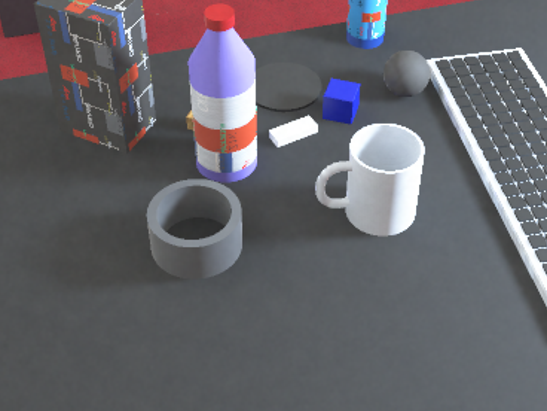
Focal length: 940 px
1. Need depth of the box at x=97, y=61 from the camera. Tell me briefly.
Around 39.5 inches.
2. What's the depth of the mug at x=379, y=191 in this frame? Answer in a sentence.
It's 37.4 inches away.
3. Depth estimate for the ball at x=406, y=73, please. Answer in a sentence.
It's about 44.0 inches away.
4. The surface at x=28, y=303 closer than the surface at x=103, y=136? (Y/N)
Y
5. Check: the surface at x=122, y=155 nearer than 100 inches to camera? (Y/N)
Y
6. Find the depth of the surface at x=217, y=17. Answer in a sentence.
It's 36.5 inches away.
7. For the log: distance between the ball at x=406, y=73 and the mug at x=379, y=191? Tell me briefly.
Around 8.8 inches, point to point.
